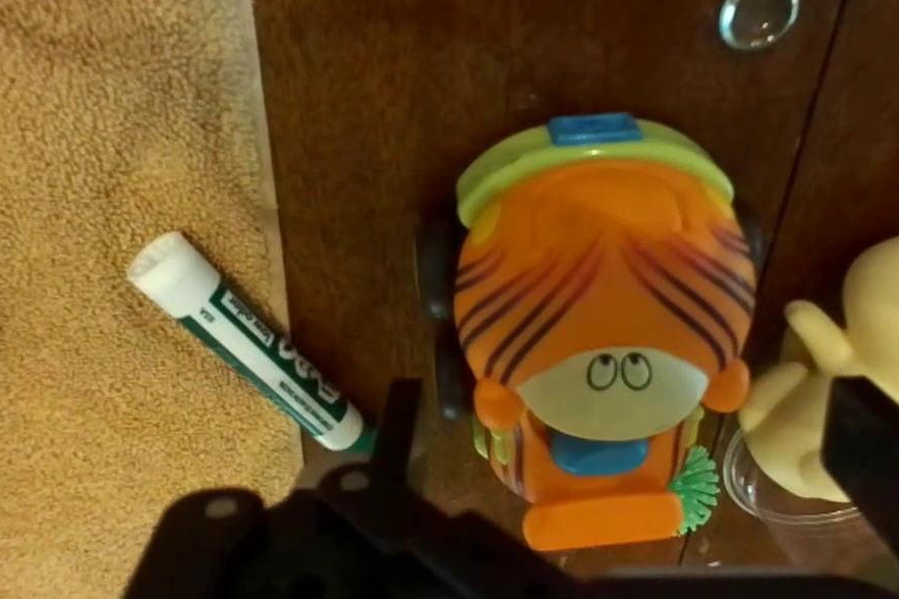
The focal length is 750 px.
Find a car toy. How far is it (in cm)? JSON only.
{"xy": [602, 289], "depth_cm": 17.0}
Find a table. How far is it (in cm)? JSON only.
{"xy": [363, 85], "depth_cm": 18.9}
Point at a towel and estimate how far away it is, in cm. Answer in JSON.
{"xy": [88, 157], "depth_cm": 19.6}
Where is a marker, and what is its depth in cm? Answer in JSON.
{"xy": [250, 339], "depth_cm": 22.2}
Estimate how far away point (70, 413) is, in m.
0.25
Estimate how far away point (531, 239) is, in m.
0.17
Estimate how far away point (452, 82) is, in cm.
19.1
